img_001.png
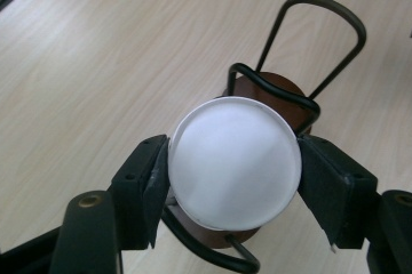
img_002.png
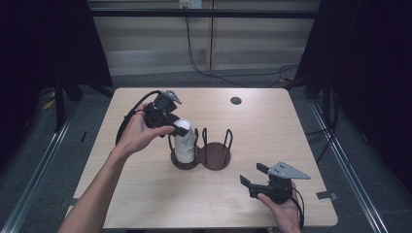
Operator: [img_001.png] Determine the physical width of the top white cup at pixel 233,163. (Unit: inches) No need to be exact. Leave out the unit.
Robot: 2
